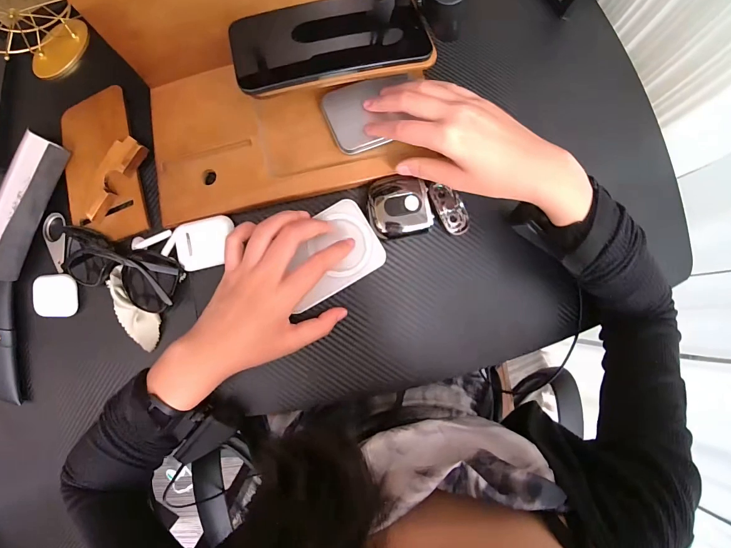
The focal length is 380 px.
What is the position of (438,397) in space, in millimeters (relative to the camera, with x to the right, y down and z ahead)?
(95, 154, 458)

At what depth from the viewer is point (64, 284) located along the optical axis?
290 millimetres

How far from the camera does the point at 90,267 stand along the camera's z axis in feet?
0.965

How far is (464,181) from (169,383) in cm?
26.6

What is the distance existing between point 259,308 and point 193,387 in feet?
0.272

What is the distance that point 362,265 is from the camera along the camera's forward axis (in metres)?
0.316

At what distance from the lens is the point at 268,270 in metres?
0.268

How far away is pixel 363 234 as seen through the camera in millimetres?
316

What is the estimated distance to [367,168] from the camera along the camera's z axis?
1.053 ft

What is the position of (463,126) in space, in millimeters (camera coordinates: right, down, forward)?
(72, -99, 248)

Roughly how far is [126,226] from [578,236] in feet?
1.273

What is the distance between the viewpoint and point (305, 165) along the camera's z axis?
1.052 ft

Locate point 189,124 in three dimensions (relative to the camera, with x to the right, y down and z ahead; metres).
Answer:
(-0.160, -0.139, 0.307)

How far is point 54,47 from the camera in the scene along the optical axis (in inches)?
11.62

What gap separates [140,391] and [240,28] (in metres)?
0.344

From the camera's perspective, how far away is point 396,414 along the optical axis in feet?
1.395

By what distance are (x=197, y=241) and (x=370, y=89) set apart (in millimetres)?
199
